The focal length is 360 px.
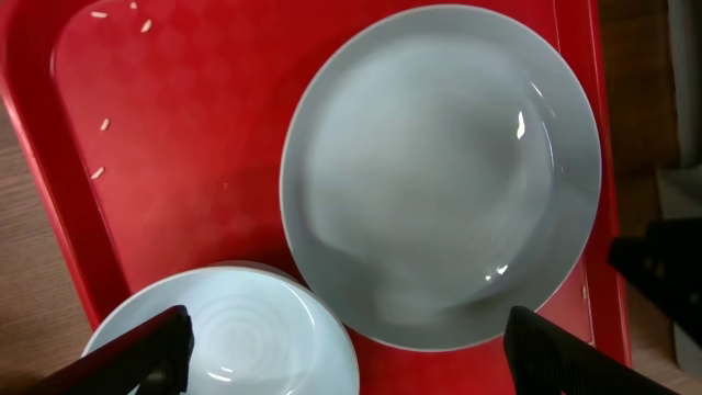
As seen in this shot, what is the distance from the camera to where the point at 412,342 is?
201 millimetres

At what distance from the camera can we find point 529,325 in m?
0.08

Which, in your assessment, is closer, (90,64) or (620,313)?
(90,64)

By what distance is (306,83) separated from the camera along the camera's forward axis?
187 mm

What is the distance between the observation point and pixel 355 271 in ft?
0.67

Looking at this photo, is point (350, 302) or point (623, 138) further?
point (623, 138)

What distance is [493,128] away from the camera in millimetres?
209

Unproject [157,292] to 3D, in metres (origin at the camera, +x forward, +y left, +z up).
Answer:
(0.148, 0.081, -0.039)

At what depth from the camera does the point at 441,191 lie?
20.9 centimetres

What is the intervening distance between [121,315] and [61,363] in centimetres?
8.4

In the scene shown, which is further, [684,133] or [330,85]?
[684,133]

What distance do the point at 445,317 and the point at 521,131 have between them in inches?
4.78

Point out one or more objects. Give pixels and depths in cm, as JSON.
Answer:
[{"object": "bowl", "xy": [221, 334], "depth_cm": 19.5}, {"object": "plate", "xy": [439, 177], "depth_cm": 20.7}]

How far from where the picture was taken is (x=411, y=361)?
8.75 inches

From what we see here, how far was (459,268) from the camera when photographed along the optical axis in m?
0.22

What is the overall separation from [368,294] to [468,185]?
0.287 ft

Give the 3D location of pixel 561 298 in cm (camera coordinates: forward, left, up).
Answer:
(23.8, -14.1, -6.8)

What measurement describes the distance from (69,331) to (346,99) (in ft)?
0.62
